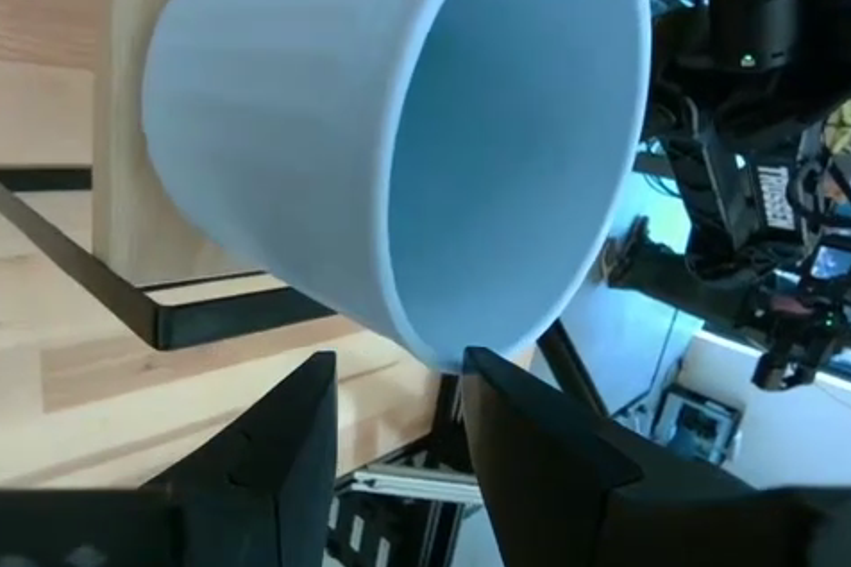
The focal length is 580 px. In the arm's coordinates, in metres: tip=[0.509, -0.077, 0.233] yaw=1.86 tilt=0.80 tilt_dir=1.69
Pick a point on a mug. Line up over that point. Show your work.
Mug: at (396, 88)
Spot straight below the gripper: (168, 248)
Gap right in the image ≈ -0.007 m, after correcting for the viewing angle (in raw pixels, the point is right of the landing spot)
Gap up in the image ≈ 0.053 m
Image right, in the arm's axes = (cos(yaw), sin(yaw)) = (cos(1.86), sin(1.86)) = (-0.285, 0.958)
Image up, in the arm's axes = (-sin(yaw), cos(yaw)) = (-0.958, -0.285)
Move = gap right × image right + gap up × image up = -0.007 × (-0.285, 0.958) + 0.053 × (-0.958, -0.285) = (-0.049, -0.022) m
Target = tip + move = (0.509, -0.077) + (-0.049, -0.022) = (0.460, -0.099) m
Length of the move = √((-0.049)² + (-0.022)²) = 0.054 m
Already lined up (within 0.02 m)? 0.054 ≥ 0.02, so no
